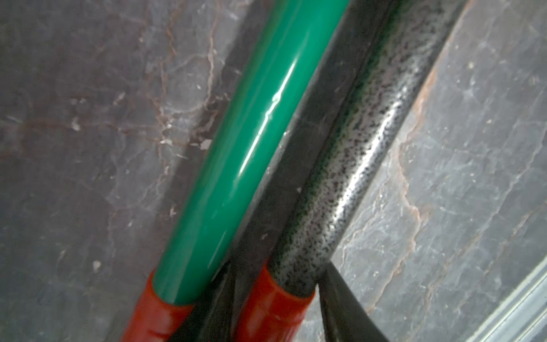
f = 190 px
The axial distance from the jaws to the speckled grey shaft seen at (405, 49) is 12 millimetres.
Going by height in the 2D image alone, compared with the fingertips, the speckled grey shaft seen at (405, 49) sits higher.
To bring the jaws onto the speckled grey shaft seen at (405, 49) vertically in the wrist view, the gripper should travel 92 millimetres up.
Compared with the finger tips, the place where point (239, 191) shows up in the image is higher.
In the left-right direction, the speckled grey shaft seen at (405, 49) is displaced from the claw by 44 millimetres to the right.
